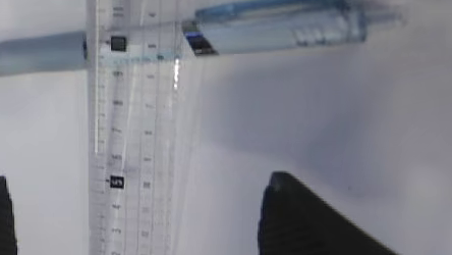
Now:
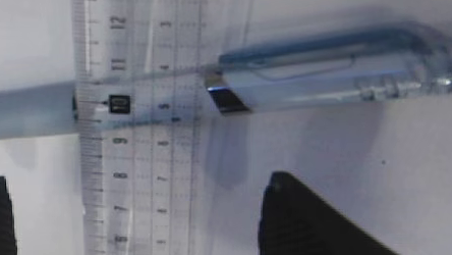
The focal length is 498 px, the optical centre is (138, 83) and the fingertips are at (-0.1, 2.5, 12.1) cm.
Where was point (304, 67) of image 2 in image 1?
[259, 20]
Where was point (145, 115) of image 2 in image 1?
[137, 53]
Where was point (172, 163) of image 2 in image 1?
[157, 93]
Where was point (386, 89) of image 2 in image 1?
[316, 38]
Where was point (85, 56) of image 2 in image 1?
[93, 4]
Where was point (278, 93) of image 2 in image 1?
[238, 40]
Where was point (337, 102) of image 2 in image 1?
[281, 47]
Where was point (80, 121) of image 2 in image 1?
[89, 58]
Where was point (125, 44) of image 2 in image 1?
out of view
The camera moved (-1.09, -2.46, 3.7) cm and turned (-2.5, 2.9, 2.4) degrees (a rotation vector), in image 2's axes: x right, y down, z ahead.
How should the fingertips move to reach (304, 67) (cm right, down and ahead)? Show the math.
Same point in image 1: (259, 20)
Lens distortion: small
Without the rotation = (259, 20) rotated by (2.5, -2.9, -2.4) degrees = (230, -6)
Disparity in x = 230 − 304 = -74 px
Pixels from centre = 230 − 138 = 92 px
Depth = (focal length × move right − pixels from centre × move ahead) / disparity = (498 × (-1.09) − 92 × 3.7) / (-74) = (-542.82 − 340.4) / (-74) = -883.22 / (-74) = 11.9 cm
Right of the camera = (x − centre x) × depth / focal length = (304 − 138) × 11.9 / 498 = 4.0 cm
Down from the camera = (y − centre y) × depth / focal length = (67 − 83) × 11.9 / 498 = -0.4 cm
From the fingertips = (right, down, depth) − fingertips = (4.0, -0.4, 11.9) − (-0.1, 2.5, 12.1) = (4.1, -2.9, -0.2) cm
Is that point where the fingertips would close? no
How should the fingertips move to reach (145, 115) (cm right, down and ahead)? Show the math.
Same point in image 1: (137, 53)
Lens distortion: small
Without the rotation = (137, 53) rotated by (2.5, -2.9, -2.4) degrees = (110, 32)
Disparity in y = 32 − 115 = -83 px
Pixels from centre = 32 − 83 = -51 px
Depth = (focal length × move down − pixels from centre × move ahead) / disparity = (498 × (-2.46) − (-51) × 3.7) / (-83) = (-1225.08 − (-188.7)) / (-83) = -1036.38 / (-83) = 12.5 cm
Right of the camera = (x − centre x) × depth / focal length = (145 − 138) × 12.5 / 498 = 0.2 cm
Down from the camera = (y − centre y) × depth / focal length = (115 − 83) × 12.5 / 498 = 0.8 cm
From the fingertips = (right, down, depth) − fingertips = (0.2, 0.8, 12.5) − (-0.1, 2.5, 12.1) = (0.3, -1.7, 0.4) cm
Is that point where the fingertips would close? maybe
